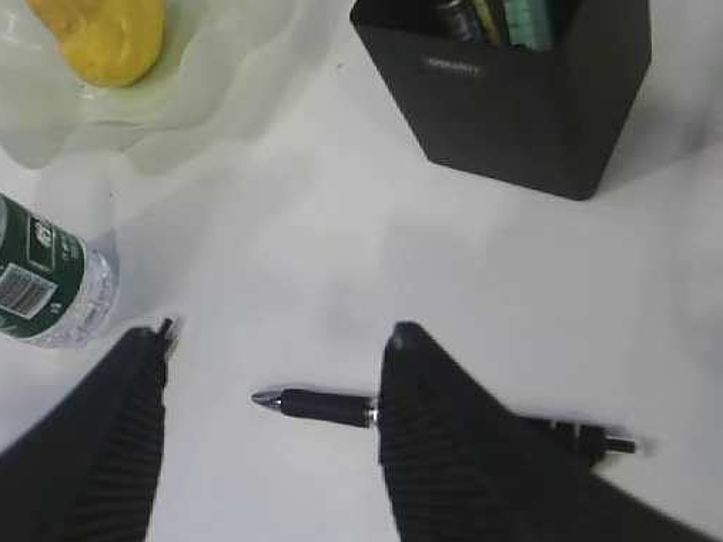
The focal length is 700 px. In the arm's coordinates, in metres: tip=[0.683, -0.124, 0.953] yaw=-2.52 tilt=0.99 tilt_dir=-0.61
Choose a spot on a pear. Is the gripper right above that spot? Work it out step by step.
Pear: pixel (104, 20)
Going straight down, the gripper lands at: (469, 459)
Offset right in the image ≈ -0.165 m
Offset up in the image ≈ 0.246 m
Image right, in the arm's axes = (cos(yaw), sin(yaw)) = (cos(-2.52), sin(-2.52)) = (-0.813, -0.582)
Image up, in the arm's axes = (-sin(yaw), cos(yaw)) = (0.582, -0.813)
Move = offset right × image right + offset up × image up = -0.165 × (-0.813, -0.582) + 0.246 × (0.582, -0.813) = (0.277, -0.104) m
Goal = tip + move = (0.683, -0.124) + (0.277, -0.104) = (0.960, -0.228) m
Distance to move = √(0.277² + (-0.104)²) = 0.296 m
Lined up (within 0.02 m)? 0.296 ≥ 0.02, so no
